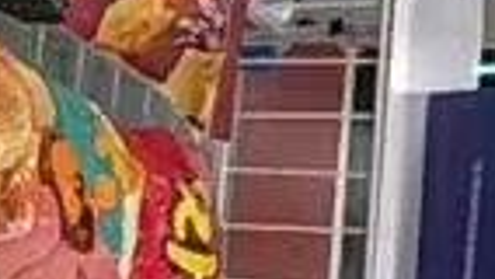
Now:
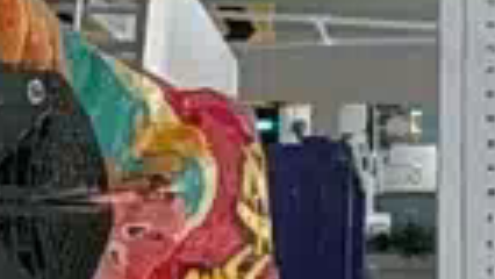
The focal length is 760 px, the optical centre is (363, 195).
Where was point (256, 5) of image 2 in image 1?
out of view
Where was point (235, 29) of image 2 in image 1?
out of view
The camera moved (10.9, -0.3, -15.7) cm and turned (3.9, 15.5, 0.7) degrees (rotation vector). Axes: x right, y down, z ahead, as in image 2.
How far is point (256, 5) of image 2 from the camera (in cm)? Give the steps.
Same point in image 1: out of view, so can't triangulate
Depth ≈ 231.3 cm
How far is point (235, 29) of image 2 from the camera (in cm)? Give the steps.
Same point in image 1: out of view, so can't triangulate
Depth ≈ 228.1 cm
